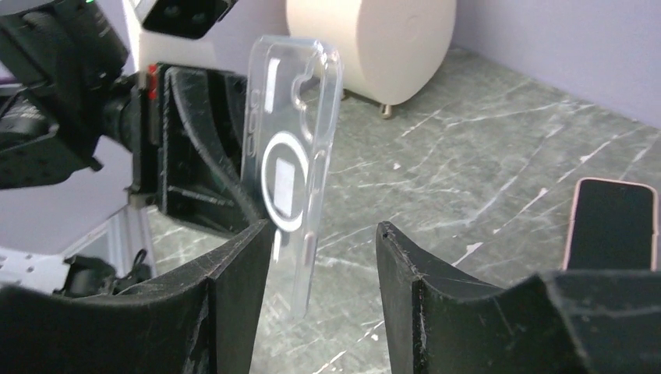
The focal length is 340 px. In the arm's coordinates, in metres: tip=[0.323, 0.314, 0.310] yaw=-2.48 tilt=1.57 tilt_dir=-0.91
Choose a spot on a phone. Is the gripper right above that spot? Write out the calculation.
Phone: at (611, 238)
Where the gripper would land: (425, 370)
Offset right in the picture ≈ 0.222 m
Offset up in the picture ≈ 0.112 m
Picture right, in the arm's axes = (cos(yaw), sin(yaw)) = (cos(-2.48), sin(-2.48)) = (-0.789, -0.614)
Picture up, in the arm's axes = (-sin(yaw), cos(yaw)) = (0.614, -0.789)
Move = offset right * picture right + offset up * picture up = 0.222 * (-0.789, -0.614) + 0.112 * (0.614, -0.789) = (-0.106, -0.225) m
Target = tip + move = (0.323, 0.314) + (-0.106, -0.225) = (0.217, 0.089) m
Length of the move = sqrt((-0.106)^2 + (-0.225)^2) = 0.249 m
Lined up (within 0.02 m)? 0.249 >= 0.02, so no
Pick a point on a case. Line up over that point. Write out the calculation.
Case: at (290, 122)
Where the gripper would land: (425, 370)
Offset right in the picture ≈ -0.015 m
Offset up in the picture ≈ 0.059 m
Picture right, in the arm's axes = (cos(yaw), sin(yaw)) = (cos(-2.48), sin(-2.48)) = (-0.789, -0.614)
Picture up, in the arm's axes = (-sin(yaw), cos(yaw)) = (0.614, -0.789)
Move = offset right * picture right + offset up * picture up = -0.015 * (-0.789, -0.614) + 0.059 * (0.614, -0.789) = (0.048, -0.037) m
Target = tip + move = (0.323, 0.314) + (0.048, -0.037) = (0.371, 0.277) m
Length of the move = sqrt(0.048^2 + (-0.037)^2) = 0.061 m
Lined up before the move (within 0.02 m)? 0.061 >= 0.02, so no
